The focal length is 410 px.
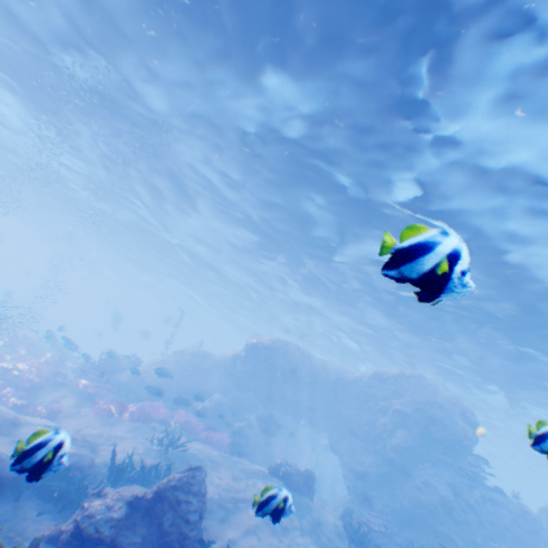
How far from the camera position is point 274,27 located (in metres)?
11.4

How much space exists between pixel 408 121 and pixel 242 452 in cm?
1678

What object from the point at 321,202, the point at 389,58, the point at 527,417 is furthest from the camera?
the point at 527,417

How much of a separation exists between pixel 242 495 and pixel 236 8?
46.8 ft

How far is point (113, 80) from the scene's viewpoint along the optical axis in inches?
679

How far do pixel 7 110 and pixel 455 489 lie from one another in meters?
30.9

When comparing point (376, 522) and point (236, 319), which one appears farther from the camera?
point (236, 319)

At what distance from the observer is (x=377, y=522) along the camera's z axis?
603 inches

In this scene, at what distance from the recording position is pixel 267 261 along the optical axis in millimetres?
26194

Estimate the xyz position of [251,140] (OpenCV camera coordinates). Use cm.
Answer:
(-76, -498, 1618)

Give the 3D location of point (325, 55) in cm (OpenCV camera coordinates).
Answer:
(143, -575, 1133)

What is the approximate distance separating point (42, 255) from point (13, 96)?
5467 cm

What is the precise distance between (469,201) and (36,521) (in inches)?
561

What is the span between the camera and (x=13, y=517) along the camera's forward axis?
828 cm

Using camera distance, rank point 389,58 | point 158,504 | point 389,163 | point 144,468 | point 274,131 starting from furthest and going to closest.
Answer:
point 274,131 > point 389,163 > point 144,468 > point 389,58 > point 158,504

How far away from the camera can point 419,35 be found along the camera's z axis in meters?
9.64

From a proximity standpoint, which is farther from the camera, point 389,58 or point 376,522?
point 376,522

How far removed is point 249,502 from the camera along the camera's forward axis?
12.9 metres

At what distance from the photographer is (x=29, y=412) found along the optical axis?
684 inches

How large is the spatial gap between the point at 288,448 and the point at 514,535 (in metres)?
13.6

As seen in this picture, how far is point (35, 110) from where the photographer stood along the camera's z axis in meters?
23.1

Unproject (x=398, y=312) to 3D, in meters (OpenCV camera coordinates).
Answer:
(7.33, 2.33, 23.61)

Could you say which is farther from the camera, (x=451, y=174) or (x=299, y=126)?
(x=299, y=126)
